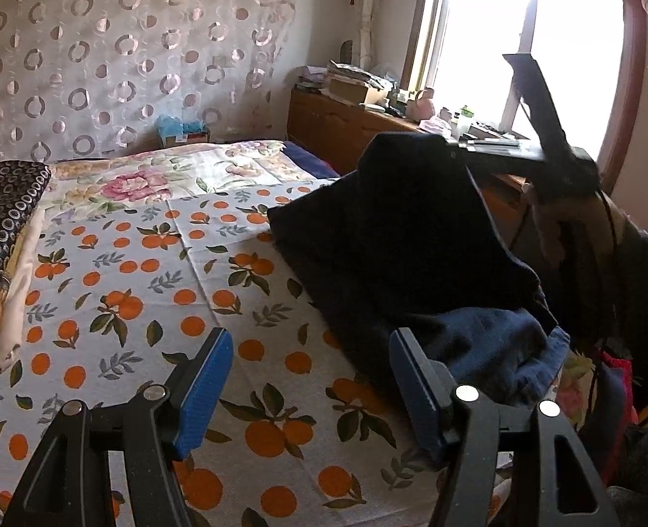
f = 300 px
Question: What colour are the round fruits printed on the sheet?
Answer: The printed fruits are orange.

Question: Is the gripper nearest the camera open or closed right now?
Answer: The gripper is open.

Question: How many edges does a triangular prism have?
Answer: Nine edges

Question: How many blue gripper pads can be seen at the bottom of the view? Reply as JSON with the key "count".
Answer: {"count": 2}

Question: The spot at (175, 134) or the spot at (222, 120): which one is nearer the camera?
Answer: the spot at (175, 134)

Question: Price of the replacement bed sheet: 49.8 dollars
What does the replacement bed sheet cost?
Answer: 49.8 dollars

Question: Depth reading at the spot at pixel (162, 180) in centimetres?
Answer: 100.5 centimeters

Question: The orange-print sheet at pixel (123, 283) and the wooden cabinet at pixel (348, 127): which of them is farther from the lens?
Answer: the wooden cabinet

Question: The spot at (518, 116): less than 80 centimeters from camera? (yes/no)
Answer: no

